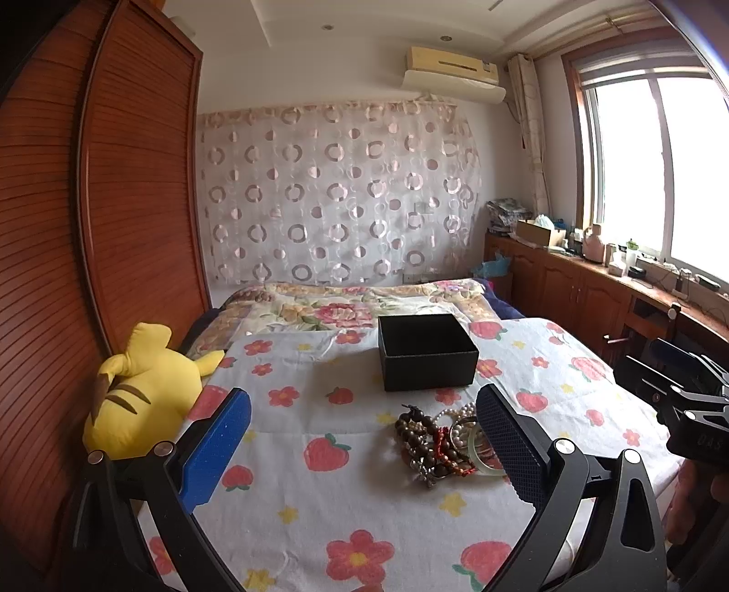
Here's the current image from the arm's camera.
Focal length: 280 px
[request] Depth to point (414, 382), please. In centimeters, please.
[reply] It's about 36.0 centimeters away.
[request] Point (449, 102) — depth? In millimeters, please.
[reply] Estimated at 1804 millimeters.
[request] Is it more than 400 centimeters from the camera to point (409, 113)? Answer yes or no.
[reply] No.
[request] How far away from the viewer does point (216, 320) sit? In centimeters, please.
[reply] I'd estimate 111.6 centimeters.
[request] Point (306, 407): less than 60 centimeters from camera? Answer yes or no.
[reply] Yes.
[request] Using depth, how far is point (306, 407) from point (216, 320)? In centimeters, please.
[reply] Around 97.0 centimeters, point to point.
